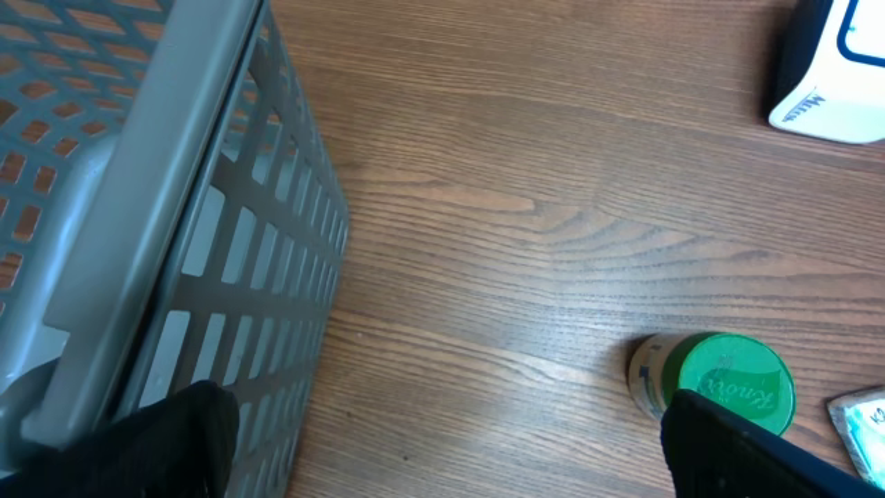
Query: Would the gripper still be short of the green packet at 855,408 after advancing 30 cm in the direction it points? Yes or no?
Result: No
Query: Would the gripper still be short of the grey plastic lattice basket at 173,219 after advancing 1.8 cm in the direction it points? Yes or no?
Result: No
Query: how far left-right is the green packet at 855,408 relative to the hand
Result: Best guess: 29 cm right.
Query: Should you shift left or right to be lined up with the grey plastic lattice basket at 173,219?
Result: Pretty sure it's left.
